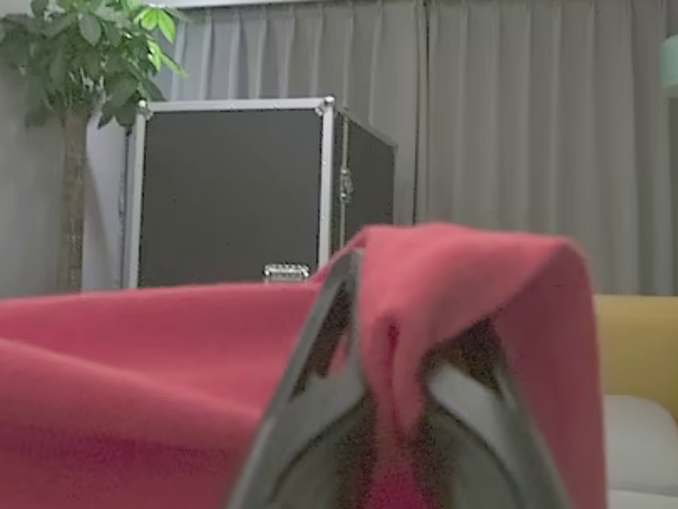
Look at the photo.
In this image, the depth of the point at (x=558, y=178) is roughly 3.598 metres.
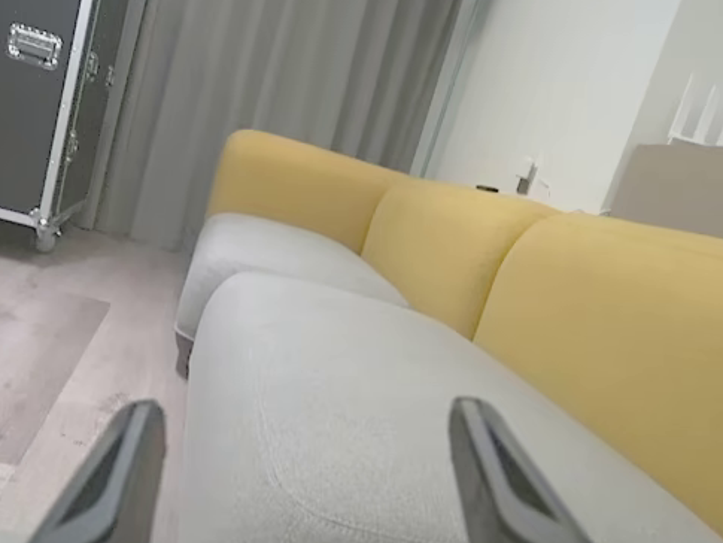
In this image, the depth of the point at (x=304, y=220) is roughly 2.847 metres.
